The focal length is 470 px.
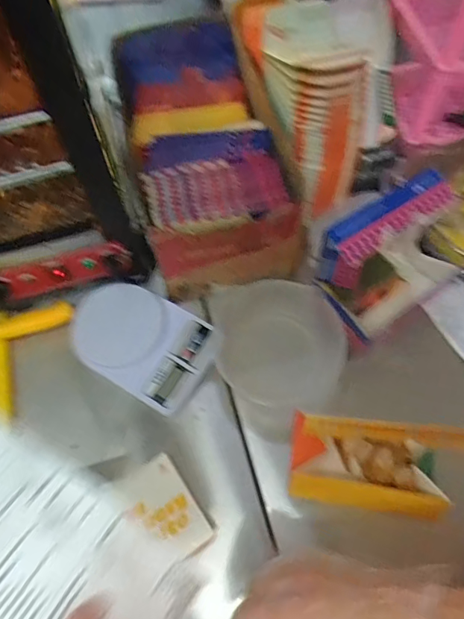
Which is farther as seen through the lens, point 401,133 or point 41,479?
point 401,133

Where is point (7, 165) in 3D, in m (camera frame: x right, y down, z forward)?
(-0.290, -0.185, 0.603)

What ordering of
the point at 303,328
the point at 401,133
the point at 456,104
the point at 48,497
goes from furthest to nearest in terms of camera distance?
1. the point at 456,104
2. the point at 401,133
3. the point at 303,328
4. the point at 48,497

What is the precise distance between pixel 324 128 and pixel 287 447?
16.49 inches

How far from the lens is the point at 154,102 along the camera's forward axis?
72.0cm

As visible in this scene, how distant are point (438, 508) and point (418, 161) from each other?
1.756 feet

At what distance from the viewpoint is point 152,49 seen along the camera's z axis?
67.7 cm

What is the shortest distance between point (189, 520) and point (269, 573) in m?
0.15

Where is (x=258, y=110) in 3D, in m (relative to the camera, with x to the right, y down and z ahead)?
(0.037, -0.281, 0.659)

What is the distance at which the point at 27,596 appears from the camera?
0.727 ft

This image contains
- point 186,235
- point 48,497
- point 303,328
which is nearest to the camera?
point 48,497

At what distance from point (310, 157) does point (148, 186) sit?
22.6 cm

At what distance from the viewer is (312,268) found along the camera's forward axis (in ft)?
2.44

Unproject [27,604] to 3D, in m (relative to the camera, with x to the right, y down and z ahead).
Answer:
(-0.096, 0.139, 0.220)

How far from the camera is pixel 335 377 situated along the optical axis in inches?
25.07

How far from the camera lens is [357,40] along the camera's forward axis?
0.76 m

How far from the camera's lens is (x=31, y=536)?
9.17 inches

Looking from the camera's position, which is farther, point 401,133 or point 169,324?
point 401,133

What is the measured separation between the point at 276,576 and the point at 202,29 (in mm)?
690

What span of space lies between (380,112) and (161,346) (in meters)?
0.48

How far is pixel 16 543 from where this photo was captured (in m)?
0.23

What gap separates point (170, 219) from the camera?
0.54 meters
